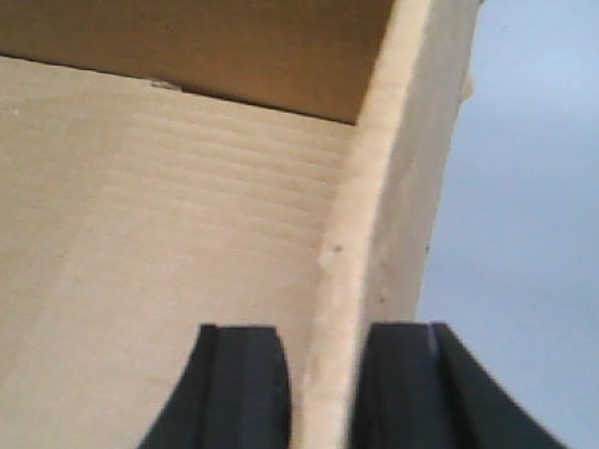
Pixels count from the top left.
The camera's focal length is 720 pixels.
Q1. Along the viewing direction, how far away is the point at <377, 432>? Reply in plain English.
A1. Depth: 8.7 centimetres.

Q2. Which of the point at <407, 244> and the point at <57, 8> is at the greater distance from the camera? Reply in plain English.
A2. The more distant is the point at <57, 8>.

Q3. Identify the one closer to the camera: the point at <192, 0> or the point at <170, 179>. Reply in plain English.
A3. The point at <192, 0>, I think.

Q4. i need the depth for the point at <336, 149>
Reply in plain English.
A4. Estimated at 31.7 centimetres.

Q5. What's the range from the camera to the point at <136, 253>? Reply in plain English.
A5. Maybe 32.2 centimetres.

